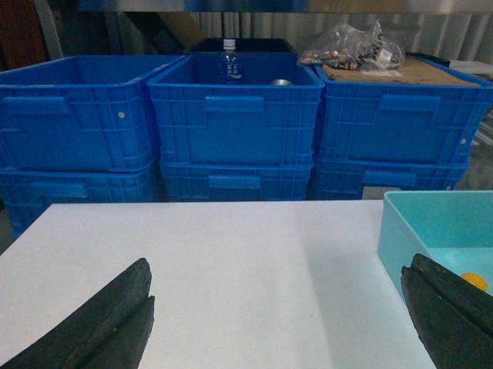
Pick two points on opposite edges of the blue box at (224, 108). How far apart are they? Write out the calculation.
True span ≈ 28.9 cm
Edge pixels: (155, 108), (315, 110)
Apparent span = √((315 − 155)² + (110 − 108)²) = 160 px
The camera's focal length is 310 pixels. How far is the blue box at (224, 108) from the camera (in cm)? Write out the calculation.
Depth = focal length × true span / apparent span = 310 × 28.9 / 160 = 56.0 cm
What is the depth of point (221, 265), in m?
0.452
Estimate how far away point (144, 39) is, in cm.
128.2
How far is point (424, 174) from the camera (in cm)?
64.2
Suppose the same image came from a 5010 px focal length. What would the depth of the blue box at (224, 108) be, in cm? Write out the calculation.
Depth = focal length × true span / apparent span = 5010 × 28.9 / 160 = 904.9 cm
